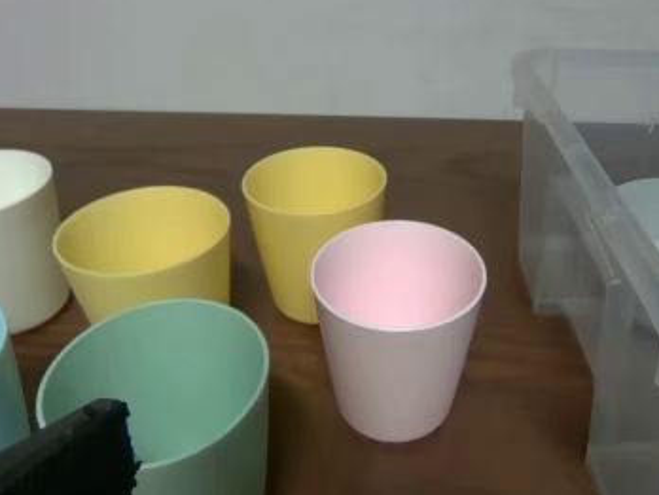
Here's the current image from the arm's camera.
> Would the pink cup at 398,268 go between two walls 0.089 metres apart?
Yes.
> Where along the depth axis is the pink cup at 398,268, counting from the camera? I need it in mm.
About 304 millimetres.
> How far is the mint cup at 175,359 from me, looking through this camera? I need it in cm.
About 25.3 centimetres.
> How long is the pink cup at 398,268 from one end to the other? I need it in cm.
About 9.9 centimetres.
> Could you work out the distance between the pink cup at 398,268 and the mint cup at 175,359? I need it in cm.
About 10.9 centimetres.
